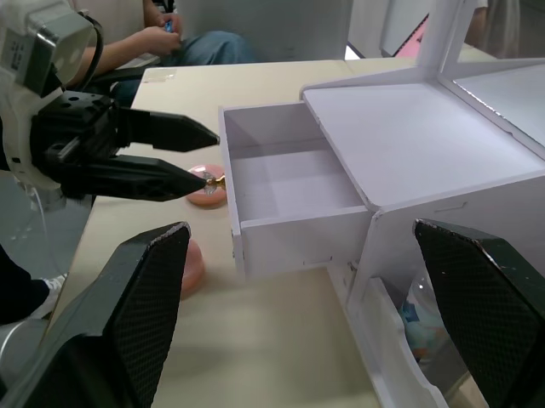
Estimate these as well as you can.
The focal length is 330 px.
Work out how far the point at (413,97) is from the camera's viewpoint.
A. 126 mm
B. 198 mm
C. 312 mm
C
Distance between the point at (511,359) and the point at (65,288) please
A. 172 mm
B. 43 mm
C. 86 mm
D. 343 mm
D
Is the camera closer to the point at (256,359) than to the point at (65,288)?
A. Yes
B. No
A
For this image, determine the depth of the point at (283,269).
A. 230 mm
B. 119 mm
A
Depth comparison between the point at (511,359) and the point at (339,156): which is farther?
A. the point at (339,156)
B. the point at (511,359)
A
